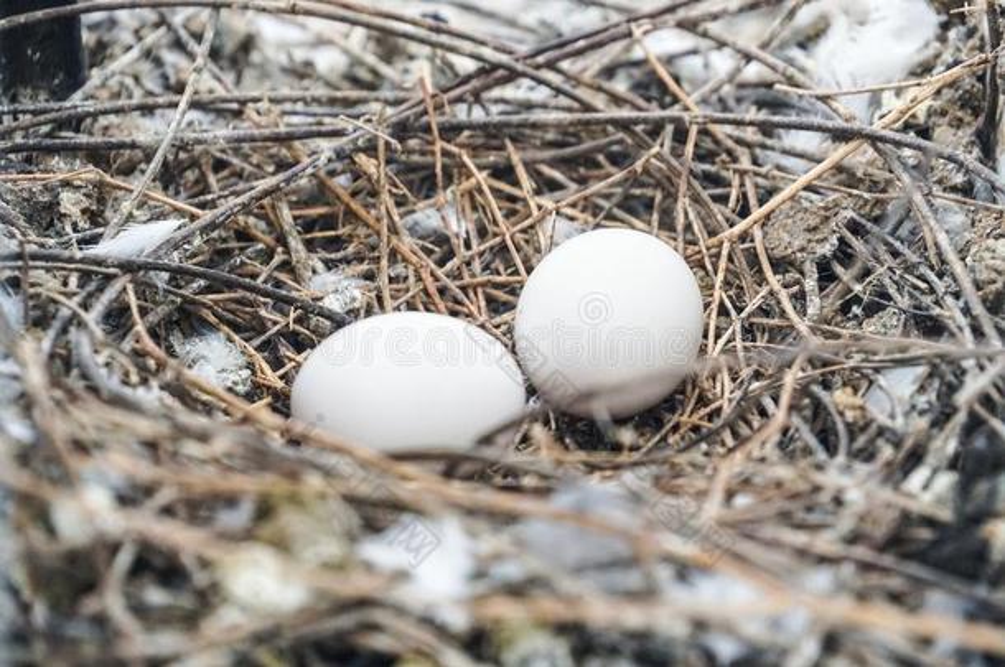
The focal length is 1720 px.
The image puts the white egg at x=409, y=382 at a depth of 11.5 inches.
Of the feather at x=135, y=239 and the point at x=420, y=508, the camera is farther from the feather at x=135, y=239.
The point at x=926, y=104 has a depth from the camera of 14.1 inches.
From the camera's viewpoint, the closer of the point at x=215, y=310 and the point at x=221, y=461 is the point at x=221, y=461.
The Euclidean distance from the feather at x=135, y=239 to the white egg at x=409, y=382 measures 2.6 inches.
